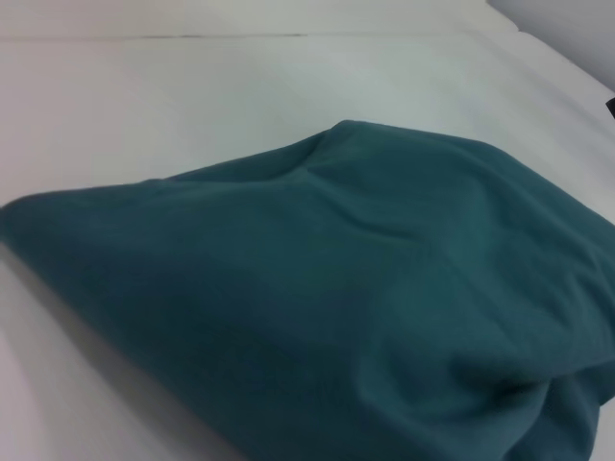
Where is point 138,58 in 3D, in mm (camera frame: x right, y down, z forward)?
(-105, -114, 380)

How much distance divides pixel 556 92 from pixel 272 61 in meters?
0.38

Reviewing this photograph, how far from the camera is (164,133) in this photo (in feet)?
1.10

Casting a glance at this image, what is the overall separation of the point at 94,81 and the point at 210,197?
0.461ft

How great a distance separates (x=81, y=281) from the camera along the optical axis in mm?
230

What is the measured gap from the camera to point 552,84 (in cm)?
68.2

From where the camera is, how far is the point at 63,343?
0.22 meters

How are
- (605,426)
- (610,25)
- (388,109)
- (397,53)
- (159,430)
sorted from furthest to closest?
(610,25) > (397,53) > (388,109) > (605,426) > (159,430)

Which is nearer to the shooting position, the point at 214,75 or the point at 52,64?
the point at 52,64

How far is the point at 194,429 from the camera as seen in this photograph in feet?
0.70

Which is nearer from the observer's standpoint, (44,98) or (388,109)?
(44,98)

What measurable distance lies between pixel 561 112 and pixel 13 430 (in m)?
0.60

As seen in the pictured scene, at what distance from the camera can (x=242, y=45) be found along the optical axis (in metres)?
0.45

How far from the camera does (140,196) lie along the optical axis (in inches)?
9.98

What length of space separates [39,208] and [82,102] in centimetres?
9.8

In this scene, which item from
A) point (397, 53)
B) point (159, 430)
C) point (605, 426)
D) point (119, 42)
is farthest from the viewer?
point (397, 53)

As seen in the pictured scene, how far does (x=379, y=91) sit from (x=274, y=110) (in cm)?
12.4

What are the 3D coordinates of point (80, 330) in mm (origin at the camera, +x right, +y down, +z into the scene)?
(-84, 37, 225)

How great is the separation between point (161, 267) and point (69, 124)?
0.13m

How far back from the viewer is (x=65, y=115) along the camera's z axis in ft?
1.02

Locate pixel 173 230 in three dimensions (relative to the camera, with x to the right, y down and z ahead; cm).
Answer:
(-5.2, -0.1, 23.7)

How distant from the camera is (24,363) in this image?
20.8 centimetres

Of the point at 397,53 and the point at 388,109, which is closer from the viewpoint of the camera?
the point at 388,109
